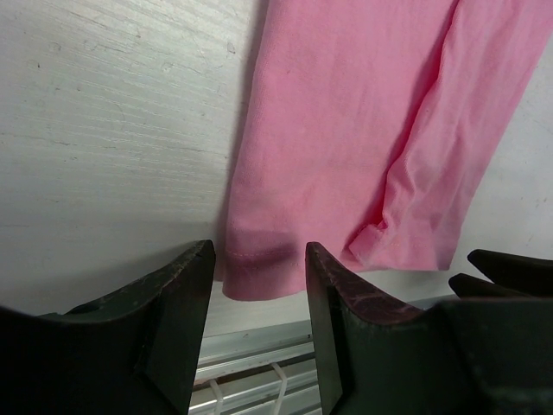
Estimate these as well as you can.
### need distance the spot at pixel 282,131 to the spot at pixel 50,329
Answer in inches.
4.5

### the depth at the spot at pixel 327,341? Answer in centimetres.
9.2

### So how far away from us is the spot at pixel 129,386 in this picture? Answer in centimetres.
6.9

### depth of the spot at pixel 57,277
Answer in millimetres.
122

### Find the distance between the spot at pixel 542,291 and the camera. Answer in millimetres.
229

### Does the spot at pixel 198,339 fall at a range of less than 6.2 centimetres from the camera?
no

